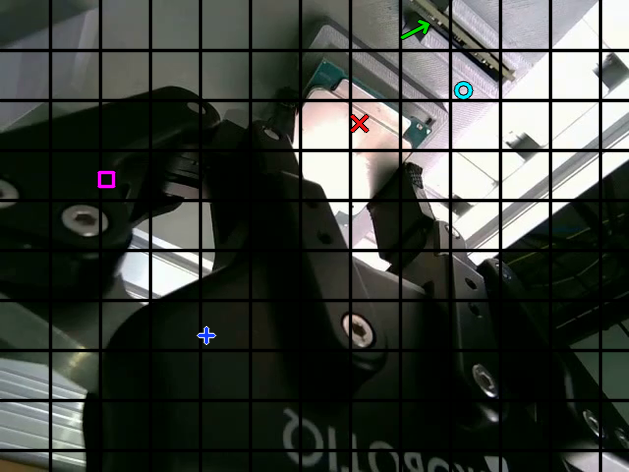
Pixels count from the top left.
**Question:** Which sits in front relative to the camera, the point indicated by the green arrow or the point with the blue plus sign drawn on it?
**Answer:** It looks like the point with the blue plus sign drawn on it is nearer.

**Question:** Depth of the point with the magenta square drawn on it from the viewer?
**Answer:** That's 7.3 cm.

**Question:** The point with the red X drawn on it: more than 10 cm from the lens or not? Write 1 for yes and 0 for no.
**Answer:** 1

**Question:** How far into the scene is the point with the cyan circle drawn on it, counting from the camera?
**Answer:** Estimated at 14.9 cm.

